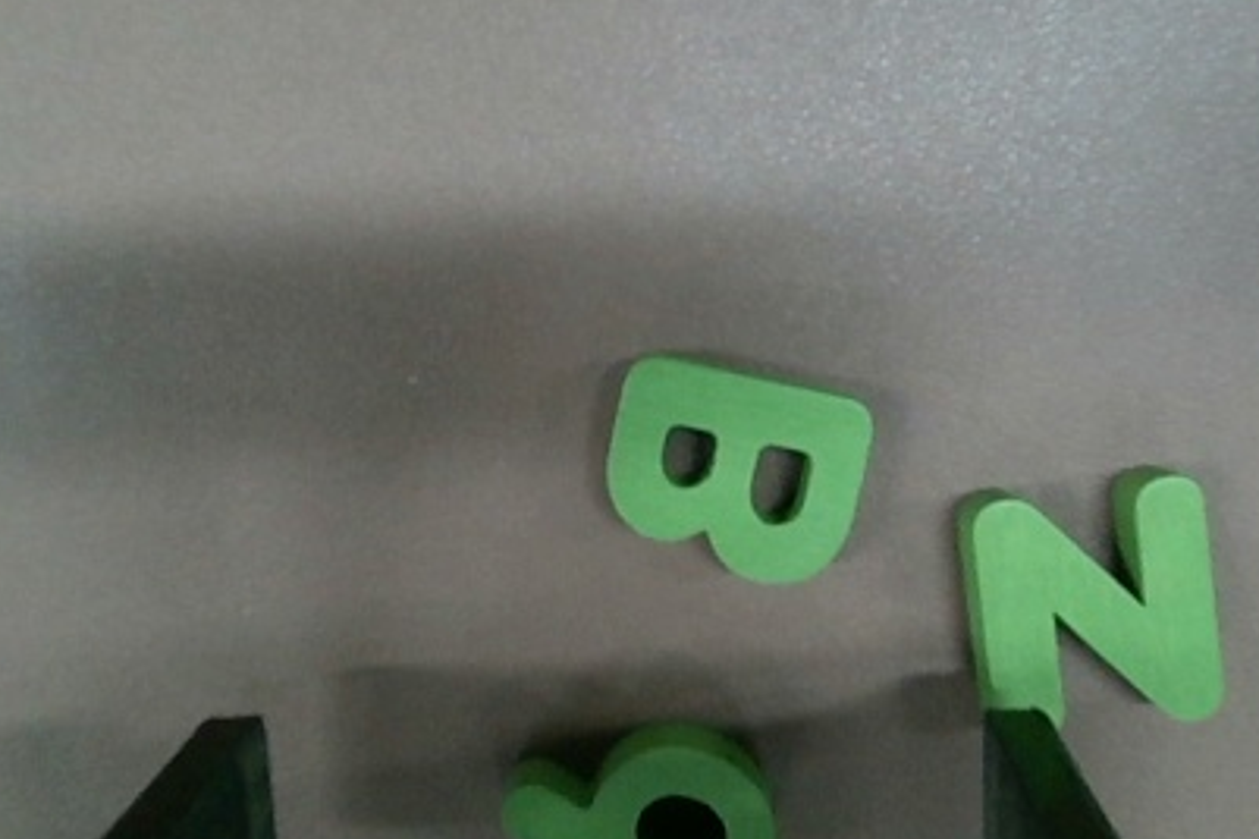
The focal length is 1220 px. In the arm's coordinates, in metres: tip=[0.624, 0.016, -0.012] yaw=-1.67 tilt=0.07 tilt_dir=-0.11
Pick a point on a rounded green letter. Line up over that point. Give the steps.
Rounded green letter: pixel (648, 828)
Where the gripper would land: (630, 733)
Error right in the image: about 0.002 m
Error up in the image: about -0.010 m
Image right, in the arm's axes = (cos(yaw), sin(yaw)) = (cos(-1.67), sin(-1.67)) = (-0.099, -0.995)
Image up, in the arm's axes = (-sin(yaw), cos(yaw)) = (0.995, -0.099)
Move = error right * image right + error up * image up = 0.002 * (-0.099, -0.995) + (-0.010) * (0.995, -0.099) = (-0.010, -0.001) m
New position = tip + move = (0.624, 0.016) + (-0.010, -0.001) = (0.614, 0.015) m
Distance to move = sqrt((-0.010)^2 + (-0.001)^2) = 0.010 m
Lined up before the move (within 0.02 m)? 0.010 < 0.02, so yes
